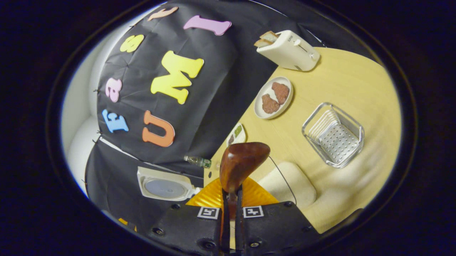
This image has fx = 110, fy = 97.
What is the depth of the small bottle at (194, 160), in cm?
63.3
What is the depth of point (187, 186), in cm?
40.2
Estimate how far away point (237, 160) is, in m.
0.077
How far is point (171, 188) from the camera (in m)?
0.396
